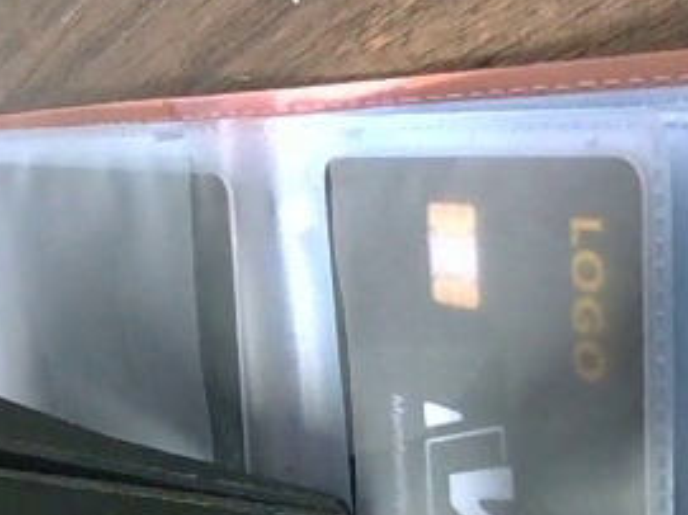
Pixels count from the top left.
farther object (the spot at pixel <79, 351> | the spot at pixel <265, 69>): the spot at pixel <79, 351>
lens-to-spot at pixel <250, 315> distance: 13.9 cm
the spot at pixel <356, 293> depth: 12.2 cm
camera range to the spot at pixel <300, 343>: 13.3 cm
front-most of the spot at pixel <653, 107>, the spot at pixel <450, 356>: the spot at pixel <653, 107>
the spot at pixel <265, 69> to the spot at pixel <79, 351> dist: 5.8 cm
